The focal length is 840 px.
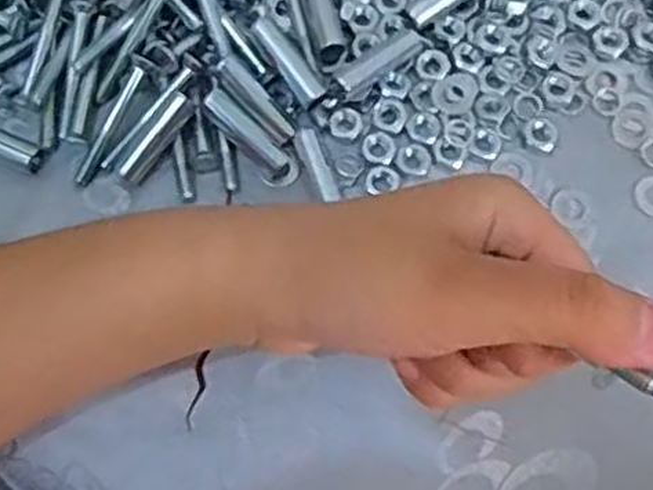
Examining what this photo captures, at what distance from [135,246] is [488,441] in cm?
14.5

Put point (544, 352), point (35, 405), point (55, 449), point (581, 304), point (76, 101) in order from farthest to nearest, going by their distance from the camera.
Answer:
point (76, 101), point (55, 449), point (35, 405), point (544, 352), point (581, 304)

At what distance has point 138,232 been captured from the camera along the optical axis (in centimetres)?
23.8

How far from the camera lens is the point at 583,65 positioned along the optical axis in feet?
1.133

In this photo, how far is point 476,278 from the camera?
0.204 m

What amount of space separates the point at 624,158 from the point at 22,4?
0.247 m

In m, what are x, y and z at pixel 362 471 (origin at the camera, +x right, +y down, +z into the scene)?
(0.012, 0.079, 0.297)

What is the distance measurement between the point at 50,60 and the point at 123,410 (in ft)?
0.459

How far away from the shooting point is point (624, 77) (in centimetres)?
34.7

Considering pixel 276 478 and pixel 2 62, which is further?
pixel 2 62

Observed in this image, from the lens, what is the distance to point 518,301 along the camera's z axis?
0.663ft

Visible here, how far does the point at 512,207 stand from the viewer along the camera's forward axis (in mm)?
233

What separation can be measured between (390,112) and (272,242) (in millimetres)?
125

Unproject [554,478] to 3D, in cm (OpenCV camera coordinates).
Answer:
(7.7, 8.0, 30.0)

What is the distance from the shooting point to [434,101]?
335mm

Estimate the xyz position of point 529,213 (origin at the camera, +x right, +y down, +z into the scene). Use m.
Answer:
(0.054, -0.009, 0.234)

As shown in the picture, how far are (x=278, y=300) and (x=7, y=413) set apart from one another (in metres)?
0.099

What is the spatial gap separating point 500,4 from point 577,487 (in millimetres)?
186

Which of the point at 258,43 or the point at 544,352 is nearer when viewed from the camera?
the point at 544,352

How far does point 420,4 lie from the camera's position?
13.19 inches

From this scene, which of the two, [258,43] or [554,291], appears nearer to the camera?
[554,291]

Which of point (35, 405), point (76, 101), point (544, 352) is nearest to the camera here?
point (544, 352)

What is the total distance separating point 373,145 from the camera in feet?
1.084
